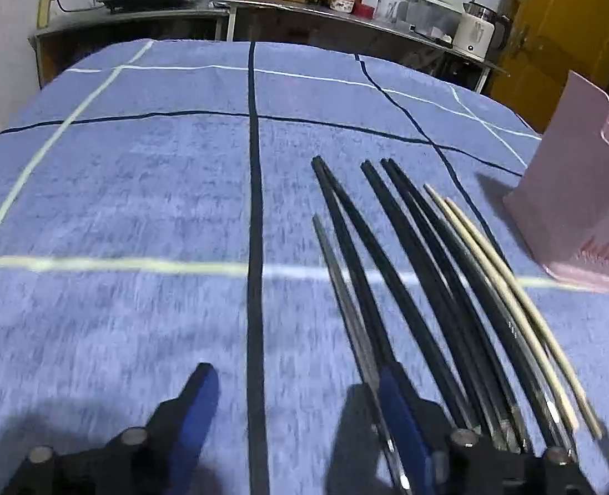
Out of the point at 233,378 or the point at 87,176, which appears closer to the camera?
the point at 233,378

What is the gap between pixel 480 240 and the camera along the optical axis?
21.0 centimetres

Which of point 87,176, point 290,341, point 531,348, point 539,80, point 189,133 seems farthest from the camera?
point 539,80

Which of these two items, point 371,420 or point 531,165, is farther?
point 531,165

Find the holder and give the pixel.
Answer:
[597,194]

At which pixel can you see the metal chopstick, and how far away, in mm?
(358, 333), 145 mm

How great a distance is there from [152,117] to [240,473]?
256 mm

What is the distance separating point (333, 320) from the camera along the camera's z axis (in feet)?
0.486

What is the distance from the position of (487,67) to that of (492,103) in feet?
2.768

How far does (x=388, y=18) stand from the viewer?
1.270 meters

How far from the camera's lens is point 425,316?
16.1 centimetres

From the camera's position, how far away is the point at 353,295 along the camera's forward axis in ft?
0.527

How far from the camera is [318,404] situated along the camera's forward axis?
0.392ft

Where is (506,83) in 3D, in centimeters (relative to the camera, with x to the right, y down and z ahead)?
(91.9, -77.4, 123.8)

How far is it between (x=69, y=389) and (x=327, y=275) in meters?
0.126

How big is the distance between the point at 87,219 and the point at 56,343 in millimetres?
75

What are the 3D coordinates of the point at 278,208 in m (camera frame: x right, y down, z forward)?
(-0.014, -0.022, 0.193)

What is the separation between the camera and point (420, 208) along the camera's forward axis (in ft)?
0.738

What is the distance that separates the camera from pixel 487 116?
0.466 metres
